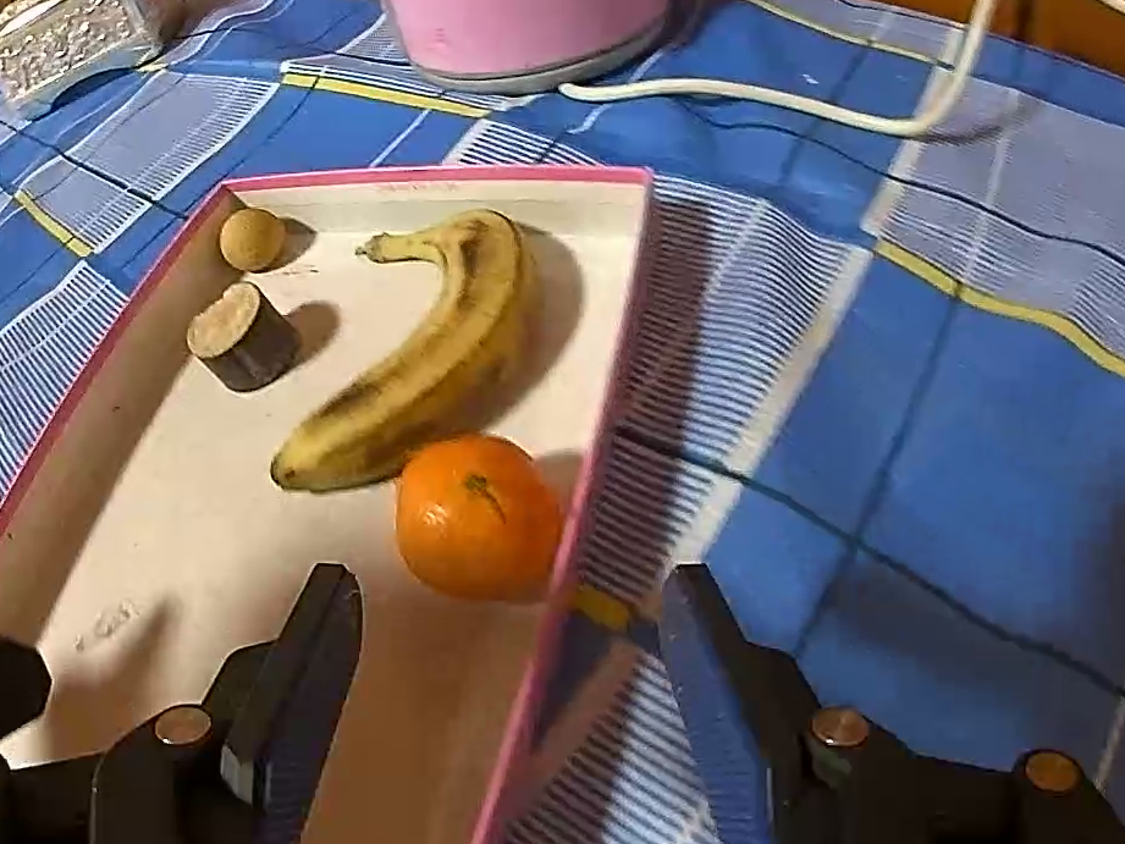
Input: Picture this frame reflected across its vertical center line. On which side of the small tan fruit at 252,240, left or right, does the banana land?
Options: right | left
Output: left
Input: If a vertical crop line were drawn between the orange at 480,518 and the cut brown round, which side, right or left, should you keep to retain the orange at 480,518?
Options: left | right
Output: right
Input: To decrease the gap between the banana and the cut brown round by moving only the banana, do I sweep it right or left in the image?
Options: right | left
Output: left
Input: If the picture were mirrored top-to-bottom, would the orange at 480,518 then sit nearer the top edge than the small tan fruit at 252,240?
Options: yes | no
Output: yes
